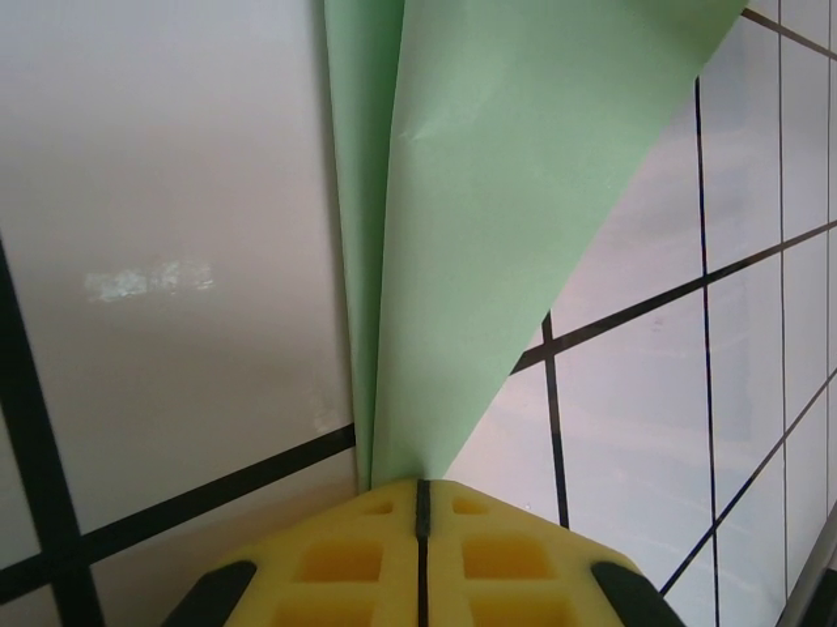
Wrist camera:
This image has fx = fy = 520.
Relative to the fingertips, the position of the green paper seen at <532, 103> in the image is higher.
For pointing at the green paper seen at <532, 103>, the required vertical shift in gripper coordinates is up.
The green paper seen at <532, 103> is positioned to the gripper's right.
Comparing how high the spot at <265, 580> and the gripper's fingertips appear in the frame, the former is lower.
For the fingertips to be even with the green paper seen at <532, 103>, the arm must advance 2.7 centimetres.
